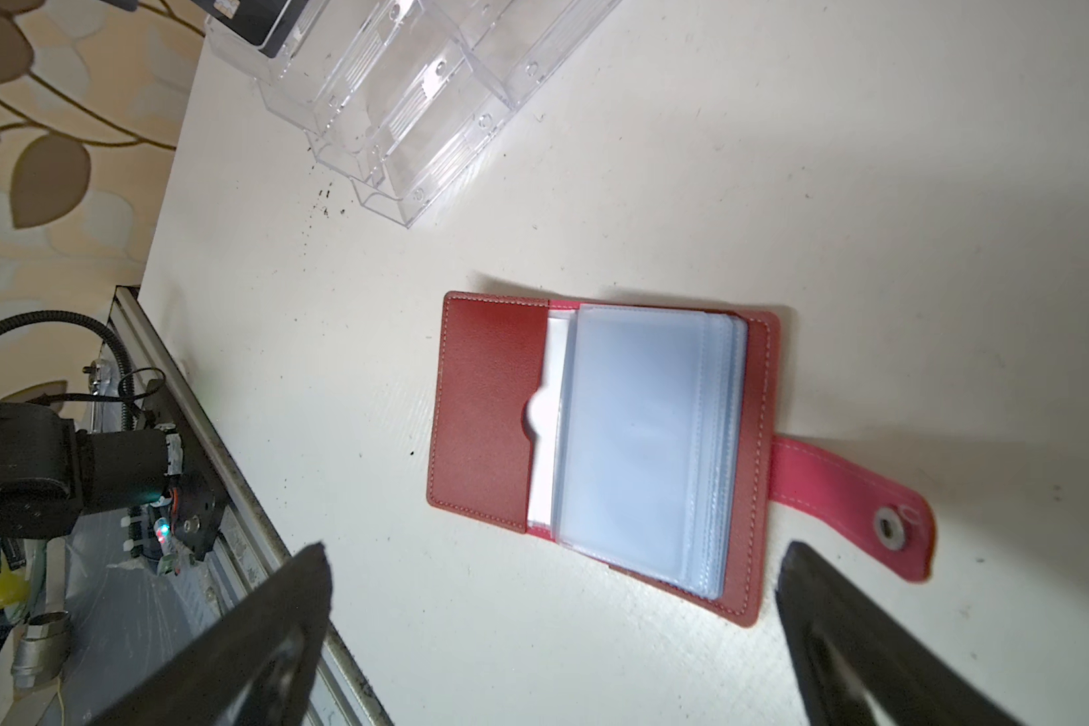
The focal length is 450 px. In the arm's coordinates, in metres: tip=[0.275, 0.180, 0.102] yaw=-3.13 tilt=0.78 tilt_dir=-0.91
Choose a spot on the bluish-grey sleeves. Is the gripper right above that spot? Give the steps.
Bluish-grey sleeves: pixel (645, 439)
Spot straight below the gripper: (670, 492)
Gap right in the image ~ -0.009 m
Gap up in the image ~ 0.018 m
Image right, in the arm's axes = (cos(yaw), sin(yaw)) = (cos(-3.13), sin(-3.13)) = (-1.000, -0.012)
Image up, in the arm's axes = (-sin(yaw), cos(yaw)) = (0.012, -1.000)
Move = gap right * image right + gap up * image up = -0.009 * (-1.000, -0.012) + 0.018 * (0.012, -1.000) = (0.009, -0.018) m
New position = tip + move = (0.275, 0.180) + (0.009, -0.018) = (0.284, 0.162) m
Distance to move = sqrt(0.009**2 + (-0.018)**2) = 0.02012 m
Lined up (within 0.02 m)? 0.02012 >= 0.02, so no
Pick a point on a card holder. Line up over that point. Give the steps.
Card holder: pixel (486, 413)
Spot straight below the gripper: (670, 492)
Gap right in the image ~ -0.085 m
Gap up in the image ~ 0.025 m
Image right, in the arm's axes = (cos(yaw), sin(yaw)) = (cos(-3.13), sin(-3.13)) = (-1.000, -0.012)
Image up, in the arm's axes = (-sin(yaw), cos(yaw)) = (0.012, -1.000)
Move = gap right * image right + gap up * image up = -0.085 * (-1.000, -0.012) + 0.025 * (0.012, -1.000) = (0.085, -0.024) m
New position = tip + move = (0.275, 0.180) + (0.085, -0.024) = (0.360, 0.156) m
Distance to move = sqrt(0.085**2 + (-0.024)**2) = 0.088 m
Already lined up (within 0.02 m)? 0.088 >= 0.02, so no
